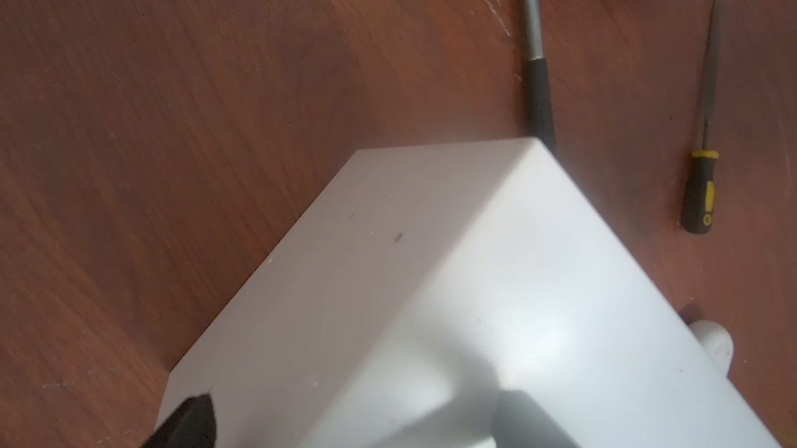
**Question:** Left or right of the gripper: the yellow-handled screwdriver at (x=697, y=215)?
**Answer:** right

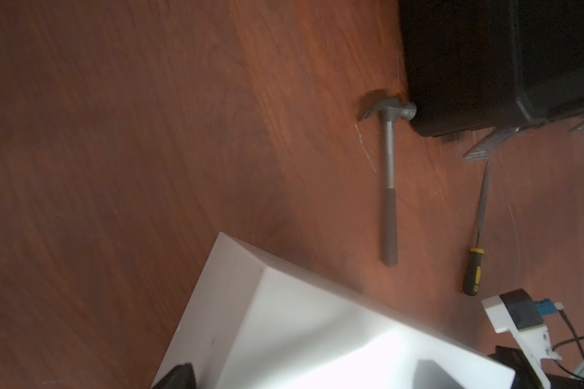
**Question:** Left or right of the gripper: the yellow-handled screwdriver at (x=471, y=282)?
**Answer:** right

